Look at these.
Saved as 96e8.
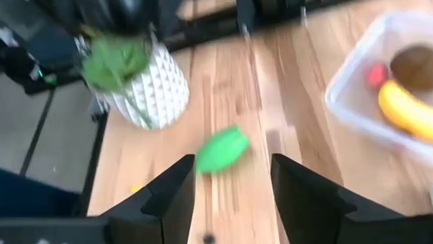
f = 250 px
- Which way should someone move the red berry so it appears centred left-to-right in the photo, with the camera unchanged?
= left
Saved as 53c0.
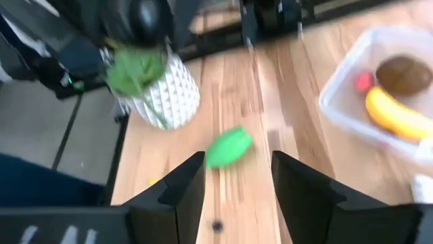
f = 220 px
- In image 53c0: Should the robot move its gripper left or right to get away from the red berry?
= left
